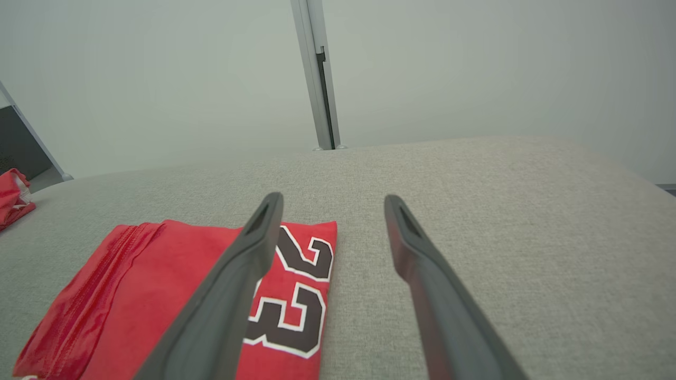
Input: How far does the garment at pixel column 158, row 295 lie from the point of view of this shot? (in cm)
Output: 18.3 centimetres
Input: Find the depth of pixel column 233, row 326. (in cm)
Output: 6.1 centimetres
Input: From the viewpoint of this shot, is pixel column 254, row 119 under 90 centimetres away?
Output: yes
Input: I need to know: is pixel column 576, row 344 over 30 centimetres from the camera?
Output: no
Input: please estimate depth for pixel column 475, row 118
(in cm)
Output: 64.7 centimetres
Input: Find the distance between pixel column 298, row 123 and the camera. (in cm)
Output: 70.8 centimetres
